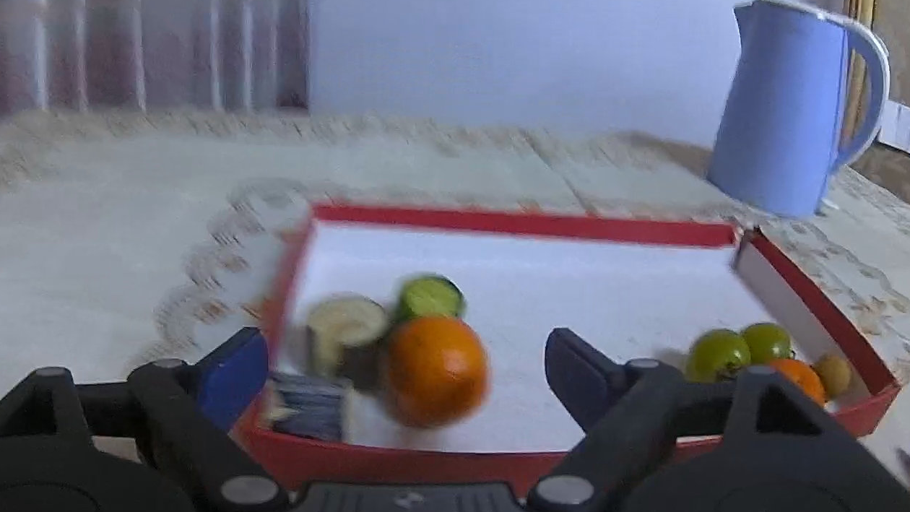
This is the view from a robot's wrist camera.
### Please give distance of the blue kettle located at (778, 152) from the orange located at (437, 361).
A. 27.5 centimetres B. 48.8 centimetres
B

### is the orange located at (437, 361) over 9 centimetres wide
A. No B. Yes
A

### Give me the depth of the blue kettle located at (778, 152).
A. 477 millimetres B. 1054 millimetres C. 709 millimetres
A

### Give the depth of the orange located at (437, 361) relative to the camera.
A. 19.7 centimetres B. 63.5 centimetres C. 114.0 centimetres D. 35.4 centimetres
A

